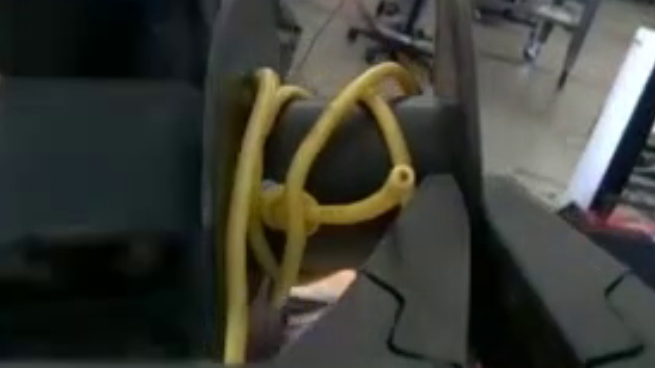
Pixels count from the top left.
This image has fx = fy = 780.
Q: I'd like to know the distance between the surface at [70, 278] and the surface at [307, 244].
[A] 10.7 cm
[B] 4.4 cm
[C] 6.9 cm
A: C
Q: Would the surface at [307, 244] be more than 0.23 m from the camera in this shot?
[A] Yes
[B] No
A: B
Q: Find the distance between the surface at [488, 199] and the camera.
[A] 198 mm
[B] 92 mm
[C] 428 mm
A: B
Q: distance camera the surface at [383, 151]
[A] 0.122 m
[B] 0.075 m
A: A
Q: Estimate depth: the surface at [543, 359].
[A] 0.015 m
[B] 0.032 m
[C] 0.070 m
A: C
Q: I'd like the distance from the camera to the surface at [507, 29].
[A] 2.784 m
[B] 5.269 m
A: B
